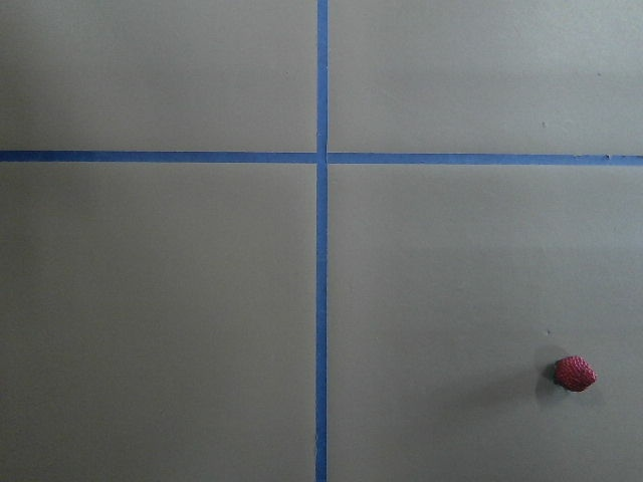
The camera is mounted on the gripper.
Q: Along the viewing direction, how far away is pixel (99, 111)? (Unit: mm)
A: 422 millimeters or so.
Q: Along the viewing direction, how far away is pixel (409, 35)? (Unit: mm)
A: 431 millimeters or so.
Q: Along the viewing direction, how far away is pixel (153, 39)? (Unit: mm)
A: 426 millimeters or so.
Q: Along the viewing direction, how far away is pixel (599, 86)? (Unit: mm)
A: 433 millimeters or so.
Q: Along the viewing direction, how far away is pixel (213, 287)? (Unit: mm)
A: 419 millimeters or so.
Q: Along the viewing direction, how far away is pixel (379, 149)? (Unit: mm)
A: 426 millimeters or so.
